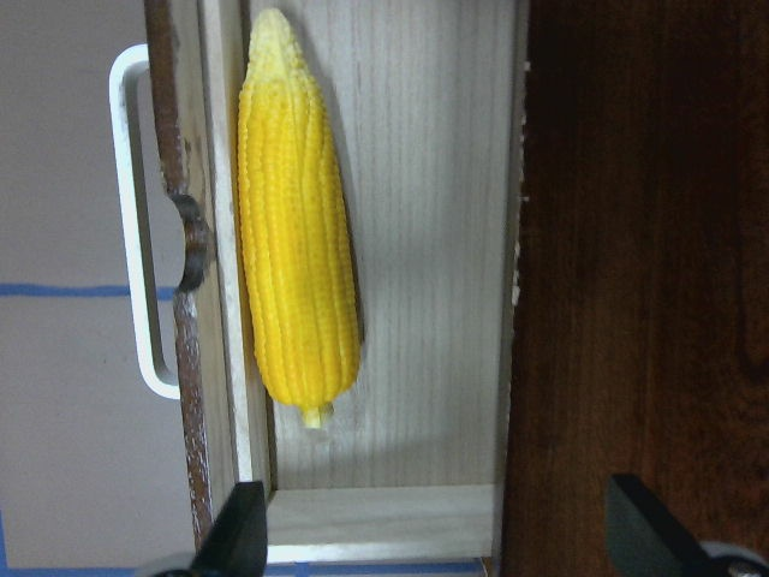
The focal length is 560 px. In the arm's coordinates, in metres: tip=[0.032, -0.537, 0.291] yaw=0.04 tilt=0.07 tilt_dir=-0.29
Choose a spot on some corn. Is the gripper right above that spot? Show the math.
Corn: at (297, 261)
Going straight down, the gripper lands at: (381, 313)
Error right in the picture: about -0.044 m
Error up in the picture: about 0.061 m
Picture right, in the arm's axes = (cos(yaw), sin(yaw)) = (cos(0.04), sin(0.04)) = (0.999, 0.040)
Picture up, in the arm's axes = (-sin(yaw), cos(yaw)) = (-0.040, 0.999)
Move = error right * picture right + error up * picture up = -0.044 * (0.999, 0.040) + 0.061 * (-0.040, 0.999) = (-0.046, 0.059) m
New position = tip + move = (0.032, -0.537) + (-0.046, 0.059) = (-0.014, -0.478) m
Distance to move = sqrt((-0.046)^2 + 0.059^2) = 0.075 m
Lined up (within 0.02 m)? 0.075 >= 0.02, so no
